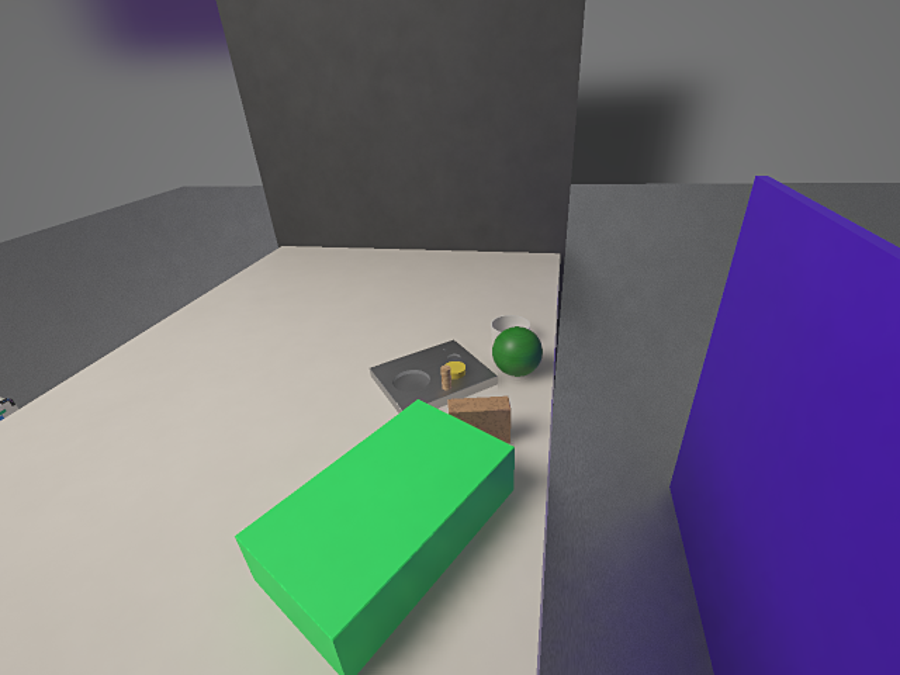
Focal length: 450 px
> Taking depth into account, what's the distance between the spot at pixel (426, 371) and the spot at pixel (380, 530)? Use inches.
11.0
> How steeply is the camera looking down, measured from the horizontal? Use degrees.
30
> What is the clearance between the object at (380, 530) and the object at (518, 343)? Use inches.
5.6
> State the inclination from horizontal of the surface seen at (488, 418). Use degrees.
89
